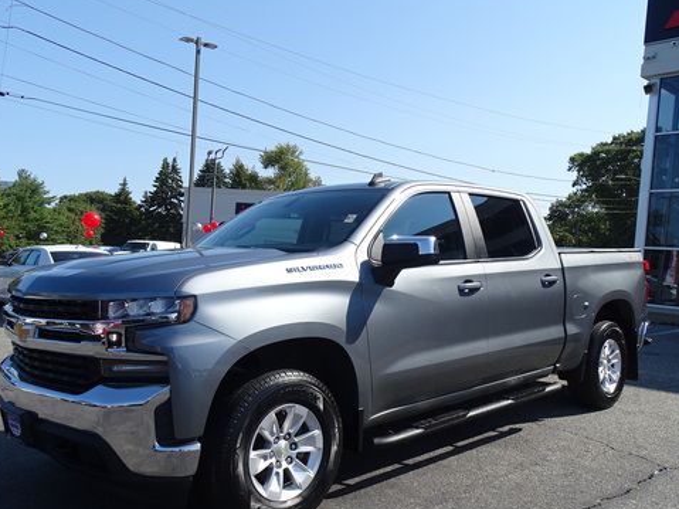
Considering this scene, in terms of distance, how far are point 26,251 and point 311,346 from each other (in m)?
12.9

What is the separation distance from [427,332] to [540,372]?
5.37ft

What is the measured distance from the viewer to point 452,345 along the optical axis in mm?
4363

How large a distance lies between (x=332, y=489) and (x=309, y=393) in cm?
92

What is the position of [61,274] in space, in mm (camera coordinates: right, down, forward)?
(-1493, 107, 3495)

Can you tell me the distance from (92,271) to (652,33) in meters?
19.4

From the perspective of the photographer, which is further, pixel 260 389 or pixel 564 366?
pixel 564 366

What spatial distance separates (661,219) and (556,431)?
15.2 m

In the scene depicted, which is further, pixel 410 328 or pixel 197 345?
pixel 410 328

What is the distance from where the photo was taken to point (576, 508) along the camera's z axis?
388cm

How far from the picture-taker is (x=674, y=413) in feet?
20.5

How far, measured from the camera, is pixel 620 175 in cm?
5751

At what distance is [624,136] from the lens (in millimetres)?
57794

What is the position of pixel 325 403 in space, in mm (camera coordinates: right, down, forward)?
(-79, 825, 3597)

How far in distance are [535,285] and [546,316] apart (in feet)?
1.04

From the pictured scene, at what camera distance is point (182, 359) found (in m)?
3.04

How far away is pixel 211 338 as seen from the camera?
3145 mm

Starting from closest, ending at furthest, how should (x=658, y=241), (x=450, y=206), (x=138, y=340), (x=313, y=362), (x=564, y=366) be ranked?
(x=138, y=340), (x=313, y=362), (x=450, y=206), (x=564, y=366), (x=658, y=241)

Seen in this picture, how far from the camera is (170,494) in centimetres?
308

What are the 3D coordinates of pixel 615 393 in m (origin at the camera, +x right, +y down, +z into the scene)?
(2.69, 1.36, 6.37)

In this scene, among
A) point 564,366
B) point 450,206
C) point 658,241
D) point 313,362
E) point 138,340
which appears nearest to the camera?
point 138,340

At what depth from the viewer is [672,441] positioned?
530cm

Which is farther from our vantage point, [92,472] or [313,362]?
[313,362]
